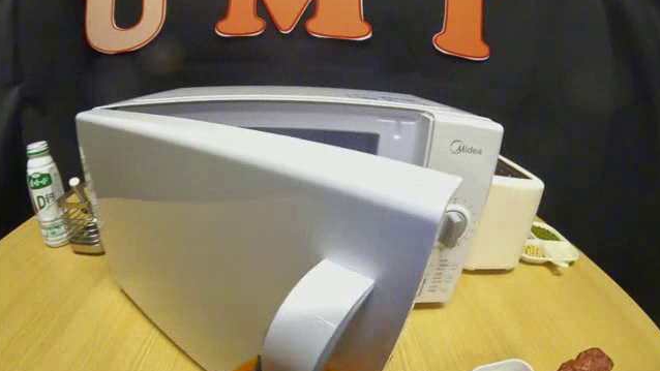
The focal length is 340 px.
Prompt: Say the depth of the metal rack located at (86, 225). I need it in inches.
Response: approximately 16.6 inches

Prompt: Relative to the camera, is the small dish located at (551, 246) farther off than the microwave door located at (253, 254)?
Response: yes

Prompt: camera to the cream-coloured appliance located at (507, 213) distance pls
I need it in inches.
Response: approximately 16.3 inches

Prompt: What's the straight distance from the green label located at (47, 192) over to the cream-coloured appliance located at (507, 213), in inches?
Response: approximately 27.4 inches

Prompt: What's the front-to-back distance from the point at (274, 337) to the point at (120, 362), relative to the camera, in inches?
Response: approximately 5.2 inches

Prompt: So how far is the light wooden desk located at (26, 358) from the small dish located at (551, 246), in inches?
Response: approximately 31.3 inches

